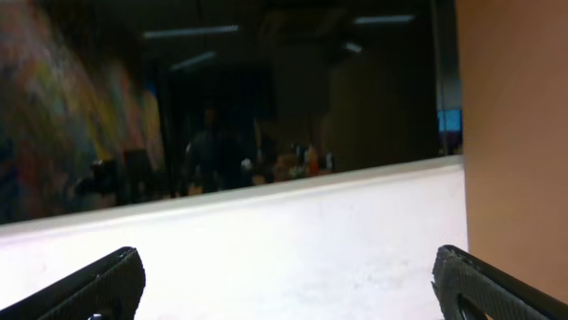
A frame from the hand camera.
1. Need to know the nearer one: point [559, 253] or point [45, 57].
point [559, 253]
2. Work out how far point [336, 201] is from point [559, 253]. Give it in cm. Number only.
39.4
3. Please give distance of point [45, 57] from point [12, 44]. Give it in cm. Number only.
6.6
